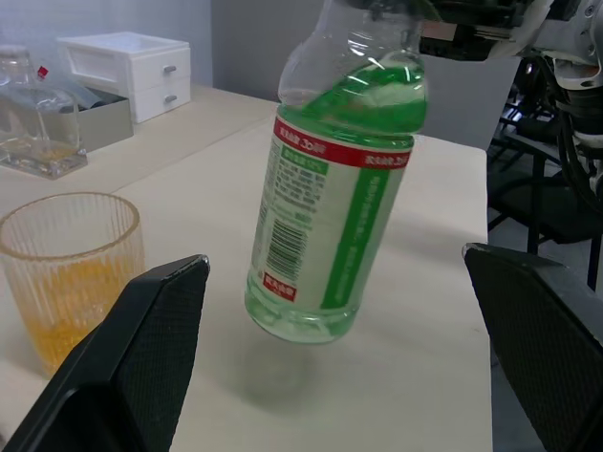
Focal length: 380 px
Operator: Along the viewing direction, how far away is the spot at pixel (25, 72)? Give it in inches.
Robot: The camera is 15.7 inches from the spot at pixel (25, 72).
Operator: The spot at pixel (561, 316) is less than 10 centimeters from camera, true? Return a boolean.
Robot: true
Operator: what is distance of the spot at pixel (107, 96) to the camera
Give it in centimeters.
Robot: It's roughly 53.4 centimeters from the lens.
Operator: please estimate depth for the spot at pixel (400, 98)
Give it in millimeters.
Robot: It's roughly 147 millimeters from the lens.
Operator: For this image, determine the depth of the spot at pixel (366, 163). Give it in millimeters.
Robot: Roughly 152 millimeters from the viewpoint.
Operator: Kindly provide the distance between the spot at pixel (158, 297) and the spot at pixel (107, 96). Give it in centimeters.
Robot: Looks like 56.3 centimeters.
